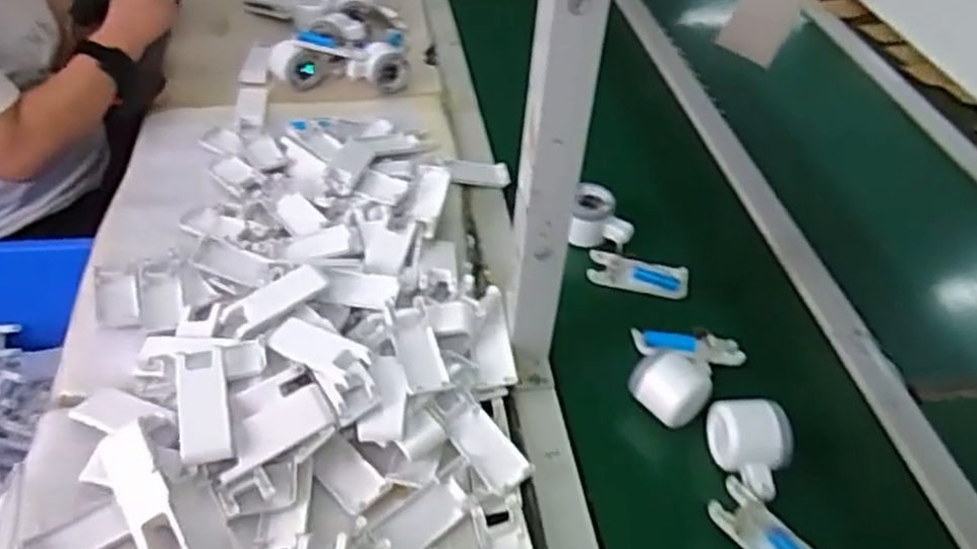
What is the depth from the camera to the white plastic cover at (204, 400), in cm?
64.5
